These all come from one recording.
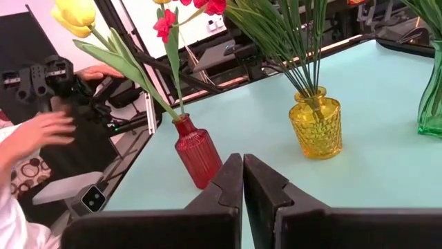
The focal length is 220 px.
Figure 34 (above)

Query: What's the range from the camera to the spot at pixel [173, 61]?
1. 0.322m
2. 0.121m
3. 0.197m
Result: 1. 0.322m
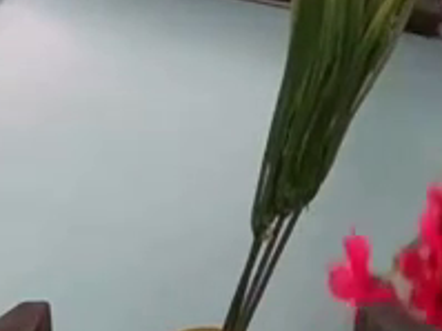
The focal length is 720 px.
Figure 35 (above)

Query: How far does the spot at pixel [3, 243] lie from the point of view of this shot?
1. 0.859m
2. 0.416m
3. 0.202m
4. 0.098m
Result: 2. 0.416m
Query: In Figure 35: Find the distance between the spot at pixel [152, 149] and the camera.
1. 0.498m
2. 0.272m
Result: 1. 0.498m
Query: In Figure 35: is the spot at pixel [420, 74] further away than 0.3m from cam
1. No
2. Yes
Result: 2. Yes
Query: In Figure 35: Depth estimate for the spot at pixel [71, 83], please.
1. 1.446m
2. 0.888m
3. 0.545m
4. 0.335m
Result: 3. 0.545m
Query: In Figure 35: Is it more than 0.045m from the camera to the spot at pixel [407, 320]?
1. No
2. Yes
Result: 2. Yes
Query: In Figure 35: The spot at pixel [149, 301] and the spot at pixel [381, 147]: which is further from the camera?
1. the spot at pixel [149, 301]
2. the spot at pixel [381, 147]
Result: 2. the spot at pixel [381, 147]
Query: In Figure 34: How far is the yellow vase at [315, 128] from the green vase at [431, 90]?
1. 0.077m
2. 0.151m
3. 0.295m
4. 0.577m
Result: 2. 0.151m
